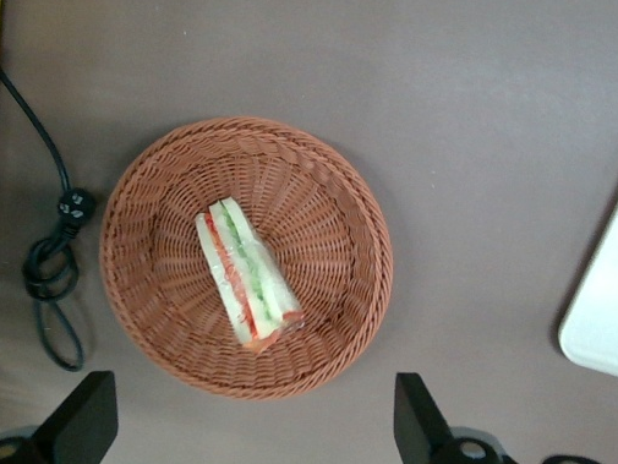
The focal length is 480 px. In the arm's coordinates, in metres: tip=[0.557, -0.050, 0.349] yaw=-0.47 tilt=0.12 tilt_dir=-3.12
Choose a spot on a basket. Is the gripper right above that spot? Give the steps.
Basket: at (353, 332)
Going straight down, the gripper lands at: (314, 206)
Offset right in the image: about 0.040 m
Offset up in the image: about -0.125 m
Image right, in the arm's axes = (cos(yaw), sin(yaw)) = (cos(-0.47), sin(-0.47)) = (0.892, -0.453)
Image up, in the arm's axes = (-sin(yaw), cos(yaw)) = (0.453, 0.892)
Move = offset right * image right + offset up * image up = 0.040 * (0.892, -0.453) + (-0.125) * (0.453, 0.892) = (-0.021, -0.130) m
New position = tip + move = (0.557, -0.050) + (-0.021, -0.130) = (0.536, -0.180) m
Length of the move = sqrt((-0.021)^2 + (-0.130)^2) = 0.132 m
Lined up (within 0.02 m)? 0.132 >= 0.02, so no
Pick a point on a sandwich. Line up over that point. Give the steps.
Sandwich: at (245, 276)
Going straight down, the gripper lands at: (314, 206)
Offset right in the image: about -0.058 m
Offset up in the image: about -0.050 m
Image right, in the arm's axes = (cos(yaw), sin(yaw)) = (cos(-0.47), sin(-0.47)) = (0.892, -0.453)
Image up, in the arm's axes = (-sin(yaw), cos(yaw)) = (0.453, 0.892)
Move = offset right * image right + offset up * image up = -0.058 * (0.892, -0.453) + (-0.050) * (0.453, 0.892) = (-0.074, -0.018) m
New position = tip + move = (0.557, -0.050) + (-0.074, -0.018) = (0.483, -0.068) m
Length of the move = sqrt((-0.074)^2 + (-0.018)^2) = 0.076 m
Lined up before the move (within 0.02 m)? 0.076 >= 0.02, so no
